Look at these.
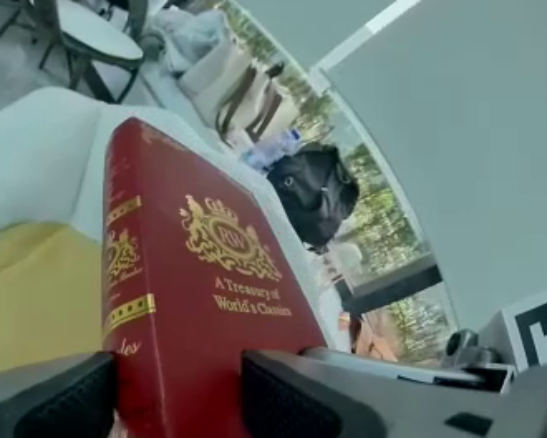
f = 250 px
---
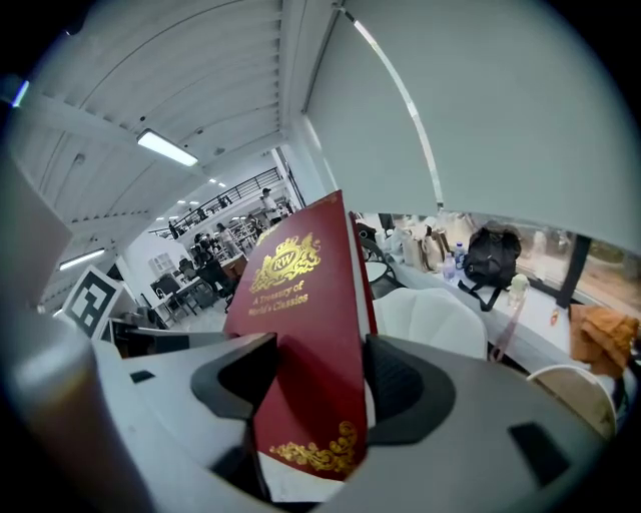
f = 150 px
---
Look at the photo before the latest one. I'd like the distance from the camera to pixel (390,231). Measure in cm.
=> 109.6 centimetres.
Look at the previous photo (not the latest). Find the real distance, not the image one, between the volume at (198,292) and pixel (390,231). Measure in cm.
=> 112.9 centimetres.
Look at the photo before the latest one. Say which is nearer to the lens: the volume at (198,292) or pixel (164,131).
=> The volume at (198,292).
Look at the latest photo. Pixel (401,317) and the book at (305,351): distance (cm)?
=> 92.3 centimetres.
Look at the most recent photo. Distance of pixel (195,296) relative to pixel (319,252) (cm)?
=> 473.2 centimetres.
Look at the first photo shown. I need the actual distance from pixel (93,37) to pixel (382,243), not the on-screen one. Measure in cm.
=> 125.5 centimetres.
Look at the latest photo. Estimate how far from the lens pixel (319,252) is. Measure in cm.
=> 11.5 centimetres.
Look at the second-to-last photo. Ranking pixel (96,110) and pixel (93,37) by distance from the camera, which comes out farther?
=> Pixel (93,37).
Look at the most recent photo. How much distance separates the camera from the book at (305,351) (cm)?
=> 8.8 centimetres.
